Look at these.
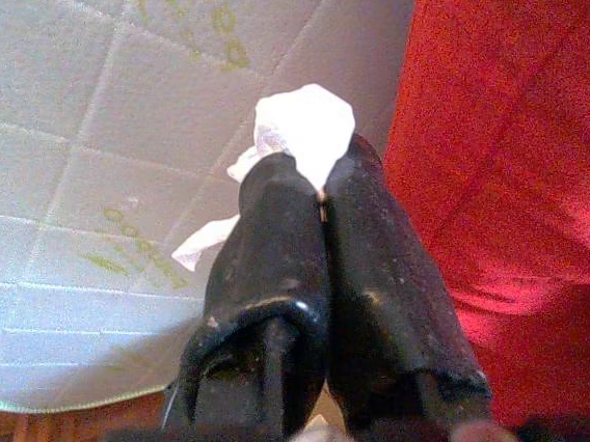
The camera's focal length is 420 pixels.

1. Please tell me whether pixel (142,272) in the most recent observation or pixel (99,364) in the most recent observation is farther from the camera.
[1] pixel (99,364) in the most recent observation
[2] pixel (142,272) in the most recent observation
[1] pixel (99,364) in the most recent observation
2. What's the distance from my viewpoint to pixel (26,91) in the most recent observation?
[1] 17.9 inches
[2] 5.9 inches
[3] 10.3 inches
[3] 10.3 inches
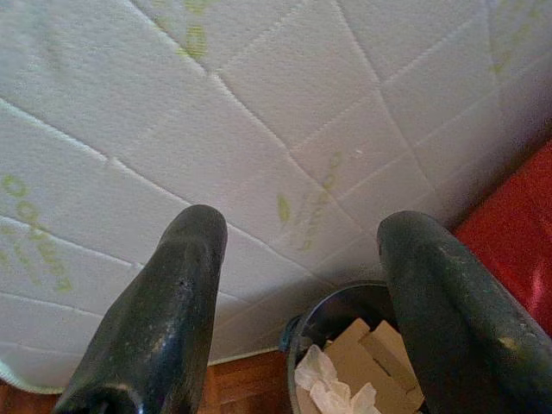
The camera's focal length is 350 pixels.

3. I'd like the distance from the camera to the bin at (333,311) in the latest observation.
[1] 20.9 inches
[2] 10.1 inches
[1] 20.9 inches
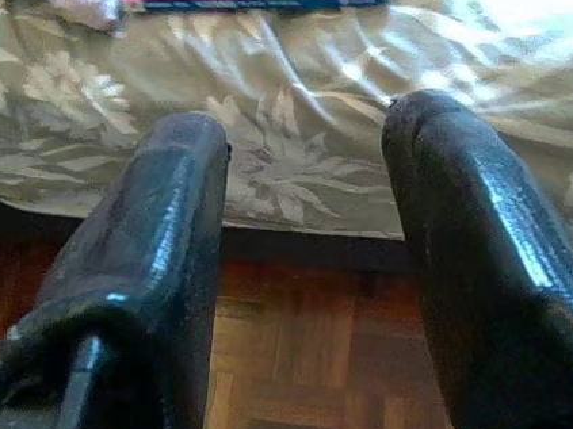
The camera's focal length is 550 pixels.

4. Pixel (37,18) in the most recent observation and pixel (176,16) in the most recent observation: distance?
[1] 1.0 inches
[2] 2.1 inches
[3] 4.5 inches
[3] 4.5 inches
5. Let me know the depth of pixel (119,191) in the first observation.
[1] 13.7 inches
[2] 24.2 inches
[1] 13.7 inches
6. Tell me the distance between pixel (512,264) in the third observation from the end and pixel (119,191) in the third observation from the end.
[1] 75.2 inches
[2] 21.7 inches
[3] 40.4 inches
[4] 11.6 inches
[4] 11.6 inches
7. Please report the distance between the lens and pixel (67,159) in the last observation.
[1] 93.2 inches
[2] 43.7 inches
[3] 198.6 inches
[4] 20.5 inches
[4] 20.5 inches
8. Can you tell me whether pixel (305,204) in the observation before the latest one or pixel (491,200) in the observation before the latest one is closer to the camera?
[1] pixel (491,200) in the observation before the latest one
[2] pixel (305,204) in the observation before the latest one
[2] pixel (305,204) in the observation before the latest one
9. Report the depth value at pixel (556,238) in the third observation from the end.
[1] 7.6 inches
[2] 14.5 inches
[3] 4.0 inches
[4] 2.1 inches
[1] 7.6 inches
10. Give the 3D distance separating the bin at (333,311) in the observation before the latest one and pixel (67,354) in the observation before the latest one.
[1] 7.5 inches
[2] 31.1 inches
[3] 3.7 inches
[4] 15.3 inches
[4] 15.3 inches
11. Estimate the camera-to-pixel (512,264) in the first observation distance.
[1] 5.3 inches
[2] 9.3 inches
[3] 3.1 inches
[2] 9.3 inches
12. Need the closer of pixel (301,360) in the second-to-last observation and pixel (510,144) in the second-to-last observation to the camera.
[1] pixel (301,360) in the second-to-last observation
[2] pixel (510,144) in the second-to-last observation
[2] pixel (510,144) in the second-to-last observation
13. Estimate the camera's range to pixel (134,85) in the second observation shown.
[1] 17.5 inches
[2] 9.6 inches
[2] 9.6 inches
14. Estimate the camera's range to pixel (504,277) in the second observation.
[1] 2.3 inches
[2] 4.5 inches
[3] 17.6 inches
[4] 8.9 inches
[3] 17.6 inches
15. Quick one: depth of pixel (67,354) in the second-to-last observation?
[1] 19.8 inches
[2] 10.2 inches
[1] 19.8 inches
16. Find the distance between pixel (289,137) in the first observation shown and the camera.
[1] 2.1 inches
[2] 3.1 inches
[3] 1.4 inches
[2] 3.1 inches
